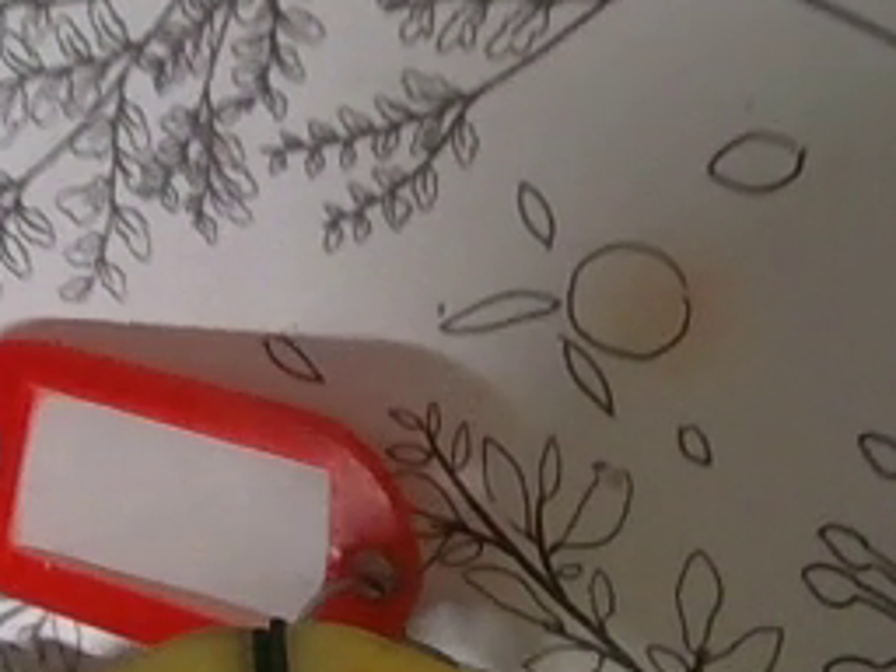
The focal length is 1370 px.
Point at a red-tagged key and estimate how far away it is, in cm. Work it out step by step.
Pixel: (138, 502)
Endpoints: (137, 638), (204, 388)
Span in the image = sqrt((204 - 137)^2 + (638 - 388)^2) = 259 px
Physical span ≈ 2.3 cm
Depth = focal length * physical span / span in the image = 1370 * 2.3 / 259 = 12.2 cm
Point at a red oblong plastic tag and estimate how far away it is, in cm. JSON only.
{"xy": [12, 390], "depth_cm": 12.1}
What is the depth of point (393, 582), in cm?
11.0
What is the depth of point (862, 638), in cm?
9.9
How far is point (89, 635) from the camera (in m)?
0.125
